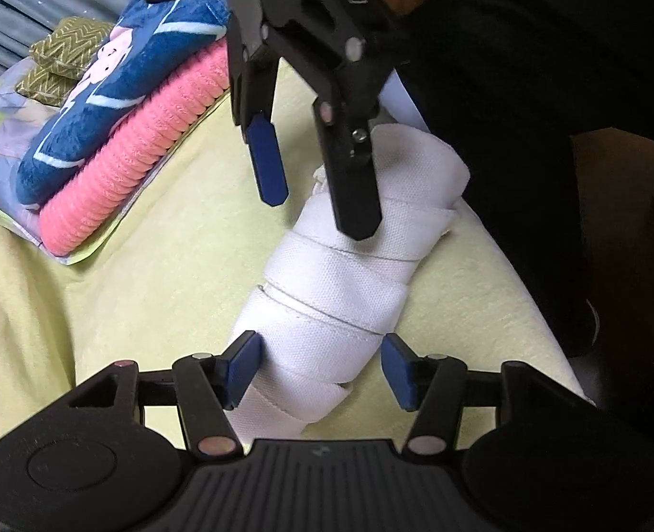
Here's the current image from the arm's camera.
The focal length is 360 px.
How far off is the white shopping bag at <337, 291> from whoever took this picture? Measure in centimeters. No need to be exact. Reply in plain English. It's roughly 15 cm from the lens.
Which sits further from the lens, the surface at <506, 344> or the yellow-green cover at <123, 291>? Reply in plain English. The yellow-green cover at <123, 291> is more distant.
How much distance separates the camera from the folded blue towel at <123, 90>? Measure in centimeters. No need to be exact. Reply in plain English. It's about 37 cm away.
How far away does the surface at <284, 391> sit from the point where this was shot? Measure in centimeters. No need to be exact. Reply in plain English. Estimated at 15 cm.
Camera-to-surface at <399, 510> range? Measure in centimeters. No need to be exact. Reply in plain English. 4 cm or so.
